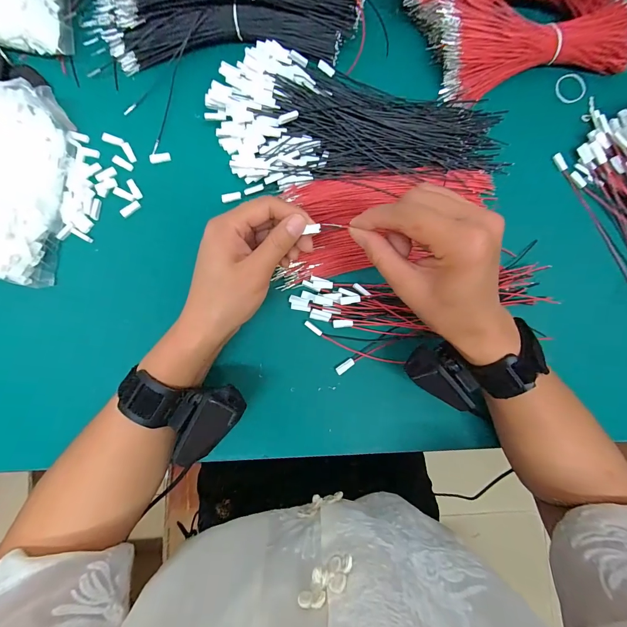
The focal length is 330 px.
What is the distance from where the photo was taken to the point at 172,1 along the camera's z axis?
0.310m

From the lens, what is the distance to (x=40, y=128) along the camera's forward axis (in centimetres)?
30.7

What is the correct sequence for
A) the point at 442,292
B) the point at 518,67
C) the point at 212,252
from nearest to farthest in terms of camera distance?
the point at 442,292
the point at 212,252
the point at 518,67

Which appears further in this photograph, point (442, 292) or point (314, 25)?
point (314, 25)

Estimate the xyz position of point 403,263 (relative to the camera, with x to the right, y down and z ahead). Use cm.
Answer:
(6.0, -3.4, 22.1)

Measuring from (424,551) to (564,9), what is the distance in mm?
557

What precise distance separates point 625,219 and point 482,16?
10.37 inches

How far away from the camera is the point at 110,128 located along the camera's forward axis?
0.332 m

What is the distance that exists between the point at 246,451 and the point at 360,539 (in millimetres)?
122

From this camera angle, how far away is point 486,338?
230 mm

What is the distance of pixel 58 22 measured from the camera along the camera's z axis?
32.1 centimetres

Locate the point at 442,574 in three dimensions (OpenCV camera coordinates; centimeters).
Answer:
(8.6, 17.5, 22.0)

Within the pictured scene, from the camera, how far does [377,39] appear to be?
1.151 ft

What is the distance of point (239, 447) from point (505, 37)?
0.482 metres

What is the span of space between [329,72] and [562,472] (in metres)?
0.442

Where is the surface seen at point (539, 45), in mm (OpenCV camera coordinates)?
(238, -282, 345)

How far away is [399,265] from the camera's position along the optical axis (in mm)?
222

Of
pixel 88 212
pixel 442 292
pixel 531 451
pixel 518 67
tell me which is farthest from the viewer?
pixel 518 67

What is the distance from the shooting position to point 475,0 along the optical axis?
0.339 metres

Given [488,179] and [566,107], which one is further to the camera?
[566,107]

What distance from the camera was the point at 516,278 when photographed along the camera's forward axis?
339 mm

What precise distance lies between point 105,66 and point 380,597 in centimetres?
50.8

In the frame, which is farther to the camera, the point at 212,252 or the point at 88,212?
the point at 88,212
